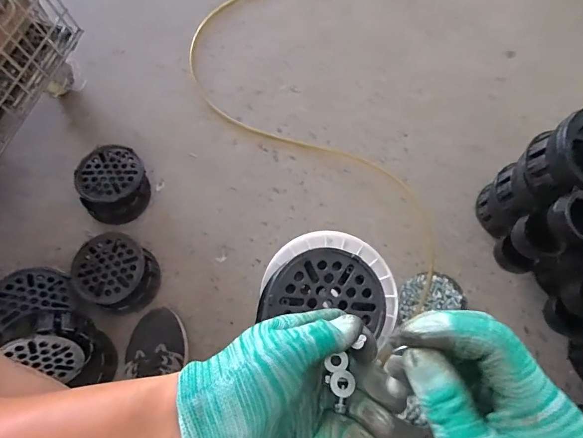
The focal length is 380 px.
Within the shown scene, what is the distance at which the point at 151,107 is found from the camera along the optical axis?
860mm

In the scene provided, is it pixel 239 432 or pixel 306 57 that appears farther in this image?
pixel 306 57

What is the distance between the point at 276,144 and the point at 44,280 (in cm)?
52.0

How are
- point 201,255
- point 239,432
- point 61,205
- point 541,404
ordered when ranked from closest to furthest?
point 541,404
point 239,432
point 201,255
point 61,205

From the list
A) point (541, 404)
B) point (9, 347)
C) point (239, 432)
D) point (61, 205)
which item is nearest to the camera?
point (541, 404)

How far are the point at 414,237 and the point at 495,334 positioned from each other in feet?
1.996

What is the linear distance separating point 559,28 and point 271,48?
678 mm

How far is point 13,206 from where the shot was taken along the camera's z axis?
2.533 feet

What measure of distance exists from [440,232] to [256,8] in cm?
69.6

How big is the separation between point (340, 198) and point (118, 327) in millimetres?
498

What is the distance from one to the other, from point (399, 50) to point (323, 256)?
0.636 meters

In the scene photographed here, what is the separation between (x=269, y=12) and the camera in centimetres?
94.1

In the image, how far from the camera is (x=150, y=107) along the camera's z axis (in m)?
0.860

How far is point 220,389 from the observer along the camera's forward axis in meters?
0.225

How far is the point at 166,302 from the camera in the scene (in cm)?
74.2

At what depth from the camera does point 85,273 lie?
705 mm

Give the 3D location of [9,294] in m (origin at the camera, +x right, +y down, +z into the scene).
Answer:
(-0.499, 0.133, 0.675)

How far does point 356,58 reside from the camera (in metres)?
0.886

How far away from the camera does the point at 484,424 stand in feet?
0.637

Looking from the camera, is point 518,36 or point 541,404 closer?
point 541,404

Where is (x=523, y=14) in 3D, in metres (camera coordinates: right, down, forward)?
(0.542, -0.476, 0.889)

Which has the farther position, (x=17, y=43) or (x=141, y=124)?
(x=141, y=124)

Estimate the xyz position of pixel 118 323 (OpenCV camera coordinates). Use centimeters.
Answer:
(-32.1, 19.4, 70.7)
